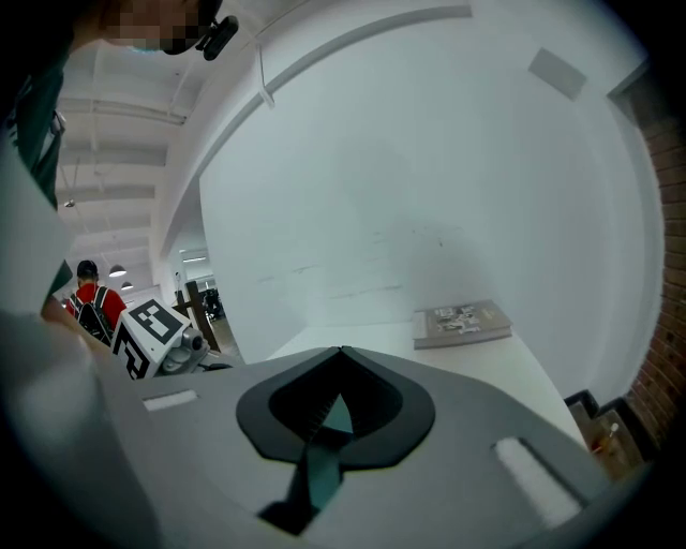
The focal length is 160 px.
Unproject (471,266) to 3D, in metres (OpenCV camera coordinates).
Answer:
(0.412, -0.008, 0.450)

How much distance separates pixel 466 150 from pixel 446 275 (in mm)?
425

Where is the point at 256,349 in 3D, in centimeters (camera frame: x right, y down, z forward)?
(-64.0, 58.7, 103.4)

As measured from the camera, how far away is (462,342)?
34.7cm

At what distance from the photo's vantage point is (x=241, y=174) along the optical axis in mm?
797

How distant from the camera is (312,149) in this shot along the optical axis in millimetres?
599

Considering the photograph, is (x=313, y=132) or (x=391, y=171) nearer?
(x=391, y=171)

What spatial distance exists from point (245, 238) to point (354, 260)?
673 millimetres

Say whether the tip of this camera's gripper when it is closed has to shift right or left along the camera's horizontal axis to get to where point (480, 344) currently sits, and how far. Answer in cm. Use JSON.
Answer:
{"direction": "right", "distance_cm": 35.1}

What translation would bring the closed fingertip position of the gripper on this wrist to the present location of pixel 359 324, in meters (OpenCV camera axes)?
(0.071, 0.178, 0.547)

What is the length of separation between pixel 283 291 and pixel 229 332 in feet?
10.334

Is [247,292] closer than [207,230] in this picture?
Yes

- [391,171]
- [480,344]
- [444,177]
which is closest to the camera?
[480,344]

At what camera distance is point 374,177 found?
52.8 cm

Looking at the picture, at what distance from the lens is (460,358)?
307mm

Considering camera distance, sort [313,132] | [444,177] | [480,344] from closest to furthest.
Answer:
[480,344]
[444,177]
[313,132]

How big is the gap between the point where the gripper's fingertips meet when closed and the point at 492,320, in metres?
0.472

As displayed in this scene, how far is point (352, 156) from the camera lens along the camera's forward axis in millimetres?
543

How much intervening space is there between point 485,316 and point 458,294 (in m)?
0.128

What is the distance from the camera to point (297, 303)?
0.772m

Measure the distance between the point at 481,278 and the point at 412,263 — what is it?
242mm

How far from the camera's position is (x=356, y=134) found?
518 mm

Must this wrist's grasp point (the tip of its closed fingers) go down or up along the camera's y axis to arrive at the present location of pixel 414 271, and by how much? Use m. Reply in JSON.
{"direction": "up", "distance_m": 0.043}

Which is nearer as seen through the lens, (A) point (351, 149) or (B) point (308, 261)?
(A) point (351, 149)

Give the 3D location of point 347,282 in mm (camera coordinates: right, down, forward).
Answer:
(14, 54, 643)

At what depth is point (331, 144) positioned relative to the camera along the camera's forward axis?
56.3 cm

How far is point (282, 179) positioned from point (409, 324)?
0.828 metres
